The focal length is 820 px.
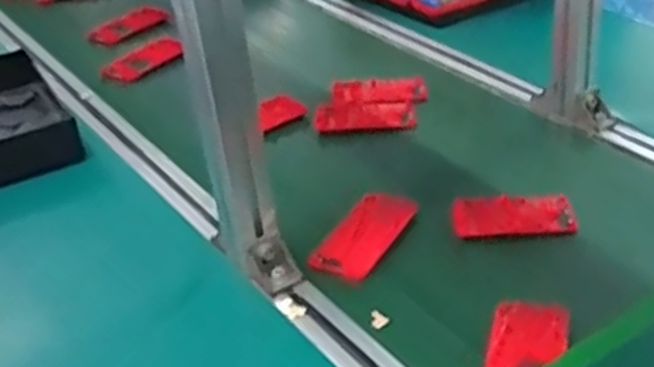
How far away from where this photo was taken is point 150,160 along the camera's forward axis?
42.79 inches

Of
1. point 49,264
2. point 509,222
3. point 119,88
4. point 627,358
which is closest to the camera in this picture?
point 627,358

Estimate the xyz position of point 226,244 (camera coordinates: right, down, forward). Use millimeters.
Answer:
(-88, 55, 784)

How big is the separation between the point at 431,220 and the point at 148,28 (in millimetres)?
727

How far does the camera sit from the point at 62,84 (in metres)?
1.124

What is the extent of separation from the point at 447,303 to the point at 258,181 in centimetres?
22.2

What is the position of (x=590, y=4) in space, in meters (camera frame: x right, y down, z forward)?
(0.301, -0.206, 0.903)

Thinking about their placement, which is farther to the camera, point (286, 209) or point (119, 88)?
point (119, 88)

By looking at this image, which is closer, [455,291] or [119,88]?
[455,291]

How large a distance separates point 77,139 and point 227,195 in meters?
0.307

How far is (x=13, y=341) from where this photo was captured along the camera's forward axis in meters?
1.031

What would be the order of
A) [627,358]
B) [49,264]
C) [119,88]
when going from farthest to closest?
[119,88], [49,264], [627,358]

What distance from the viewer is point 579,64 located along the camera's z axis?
3.061 feet

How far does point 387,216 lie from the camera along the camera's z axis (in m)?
0.822

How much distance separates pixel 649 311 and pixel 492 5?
873mm

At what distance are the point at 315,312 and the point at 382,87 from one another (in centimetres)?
42.0

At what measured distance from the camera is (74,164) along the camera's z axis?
1.013m

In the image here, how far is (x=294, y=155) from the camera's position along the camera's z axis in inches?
38.17

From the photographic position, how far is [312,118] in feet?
3.326

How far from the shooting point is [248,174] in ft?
2.433

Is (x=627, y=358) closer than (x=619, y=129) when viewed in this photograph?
Yes

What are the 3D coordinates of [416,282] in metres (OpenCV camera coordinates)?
(0.088, 0.096, 0.798)

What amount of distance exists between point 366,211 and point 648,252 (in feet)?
1.065
